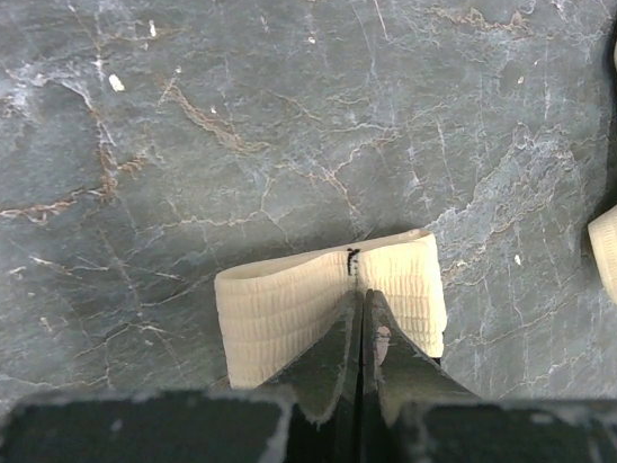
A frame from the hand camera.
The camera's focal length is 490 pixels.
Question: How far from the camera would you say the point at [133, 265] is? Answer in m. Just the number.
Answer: 0.129

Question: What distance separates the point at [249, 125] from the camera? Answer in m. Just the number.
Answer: 0.138

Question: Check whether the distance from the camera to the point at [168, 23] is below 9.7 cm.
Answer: no

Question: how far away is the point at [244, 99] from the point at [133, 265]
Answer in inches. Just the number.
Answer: 2.1

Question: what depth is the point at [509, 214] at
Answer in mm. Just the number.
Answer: 195

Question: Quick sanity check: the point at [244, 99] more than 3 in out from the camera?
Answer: yes

